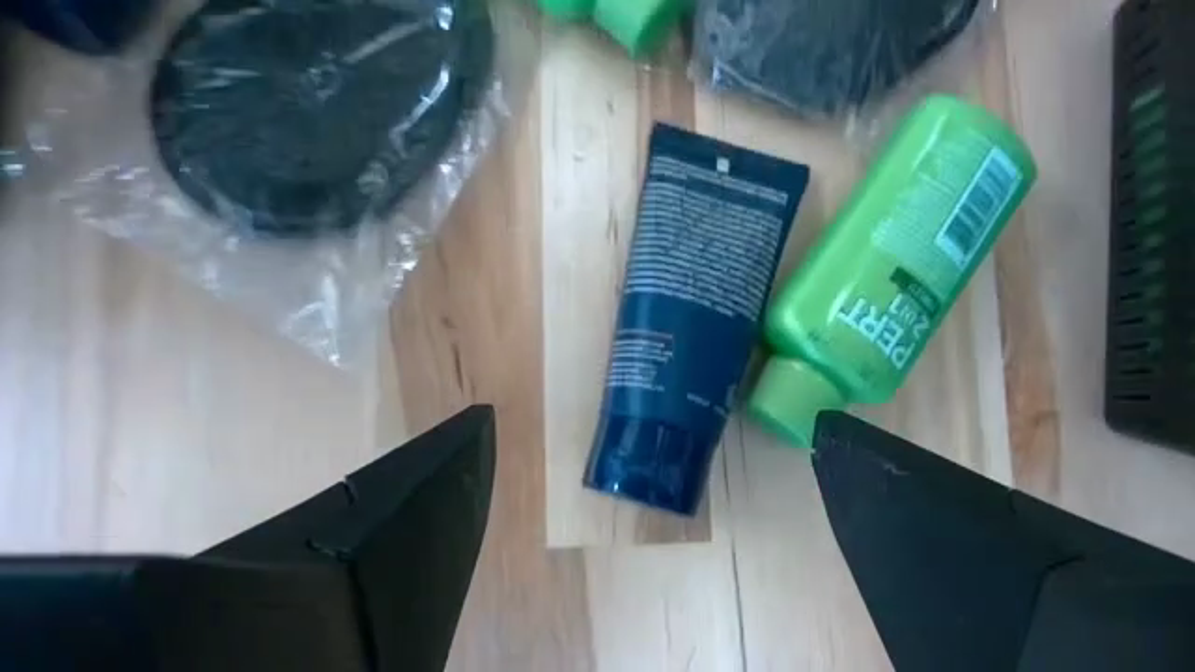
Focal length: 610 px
How about the green bottle, does it exceed 8 cm across?
a: No
b: Yes
a
how wide would u say the dark blue tube is
a: 1.5 cm
b: 3.5 cm
c: 2.3 cm
b
From the image, estimate how long the green bottle really is.
a: 6.0 cm
b: 9.9 cm
b
What's the distance from my viewpoint to the green bottle?
a: 14.5 cm
b: 7.1 cm
a
